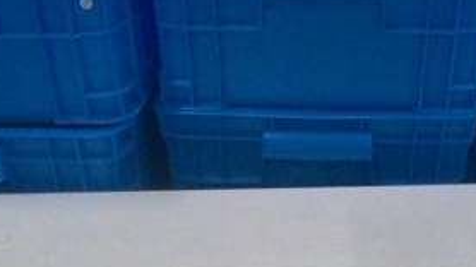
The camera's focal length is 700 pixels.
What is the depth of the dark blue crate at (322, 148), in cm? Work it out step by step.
Real size ≈ 29.3 cm
Edge pixels: (168, 148), (468, 148)
Size in the image = 468 − 168 = 300 px
Distance from the camera = focal length × real size / size in the image = 700 × 29.3 / 300 = 68.4 cm
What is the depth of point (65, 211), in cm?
59.7
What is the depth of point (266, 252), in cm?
54.7
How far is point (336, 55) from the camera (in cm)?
62.7
